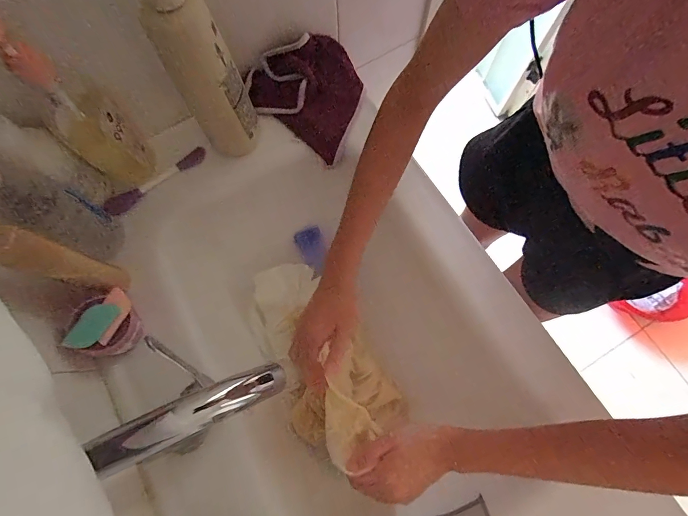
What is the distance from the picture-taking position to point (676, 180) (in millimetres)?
233

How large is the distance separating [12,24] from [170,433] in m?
0.429

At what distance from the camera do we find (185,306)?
54.6 cm

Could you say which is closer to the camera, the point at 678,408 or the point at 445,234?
the point at 445,234

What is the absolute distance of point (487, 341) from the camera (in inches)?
21.79

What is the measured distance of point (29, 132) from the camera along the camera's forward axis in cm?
38.5

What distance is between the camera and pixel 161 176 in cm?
50.5

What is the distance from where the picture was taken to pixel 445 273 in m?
0.599

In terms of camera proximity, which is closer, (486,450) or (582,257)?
(486,450)

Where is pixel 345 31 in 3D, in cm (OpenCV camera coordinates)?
(0.3, -38.1, 57.5)

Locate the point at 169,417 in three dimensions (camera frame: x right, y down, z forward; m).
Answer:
(-0.100, 0.091, 0.196)

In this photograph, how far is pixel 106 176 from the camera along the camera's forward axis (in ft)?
1.519

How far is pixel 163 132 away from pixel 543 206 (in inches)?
23.34

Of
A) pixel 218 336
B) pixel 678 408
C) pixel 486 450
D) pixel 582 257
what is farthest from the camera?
pixel 678 408

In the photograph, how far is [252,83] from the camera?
1.671 feet

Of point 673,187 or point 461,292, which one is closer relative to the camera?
point 673,187

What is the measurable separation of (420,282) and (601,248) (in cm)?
26.4

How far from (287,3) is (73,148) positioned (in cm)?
37.5

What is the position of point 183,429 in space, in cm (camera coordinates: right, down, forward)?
(-9.1, 9.8, 19.5)

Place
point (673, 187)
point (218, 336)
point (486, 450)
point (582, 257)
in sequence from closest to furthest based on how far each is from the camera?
point (673, 187) < point (486, 450) < point (582, 257) < point (218, 336)

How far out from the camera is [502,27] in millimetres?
272

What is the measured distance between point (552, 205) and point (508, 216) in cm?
7.2

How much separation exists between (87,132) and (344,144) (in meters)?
0.329
